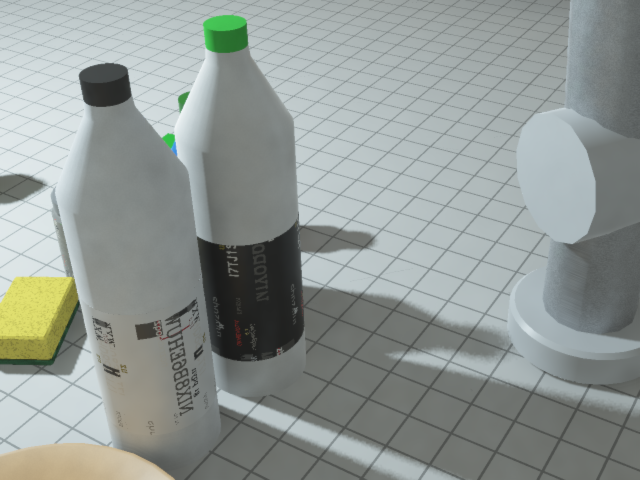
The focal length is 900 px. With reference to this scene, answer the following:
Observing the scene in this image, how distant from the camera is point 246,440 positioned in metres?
0.720

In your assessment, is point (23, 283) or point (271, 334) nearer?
point (271, 334)

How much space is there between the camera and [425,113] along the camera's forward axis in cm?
118.7

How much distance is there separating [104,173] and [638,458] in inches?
17.77

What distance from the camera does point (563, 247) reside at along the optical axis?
73.8 centimetres

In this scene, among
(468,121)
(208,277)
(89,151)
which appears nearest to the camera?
(89,151)

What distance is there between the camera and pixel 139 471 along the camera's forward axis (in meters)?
0.670

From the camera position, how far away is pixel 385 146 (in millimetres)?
1116

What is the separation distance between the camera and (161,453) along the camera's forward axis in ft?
2.246

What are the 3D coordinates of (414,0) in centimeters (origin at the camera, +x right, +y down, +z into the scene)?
(16.1, -40.9, 154.1)

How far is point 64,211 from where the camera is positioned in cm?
57.9

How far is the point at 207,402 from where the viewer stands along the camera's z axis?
2.260 ft

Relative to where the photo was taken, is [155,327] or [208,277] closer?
[155,327]

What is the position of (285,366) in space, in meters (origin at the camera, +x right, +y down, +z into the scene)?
(-0.029, 0.106, 0.754)

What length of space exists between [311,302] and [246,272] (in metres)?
0.187

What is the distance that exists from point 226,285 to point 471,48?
0.799 metres

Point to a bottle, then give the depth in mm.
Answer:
[244, 215], 658 mm

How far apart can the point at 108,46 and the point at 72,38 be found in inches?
2.97
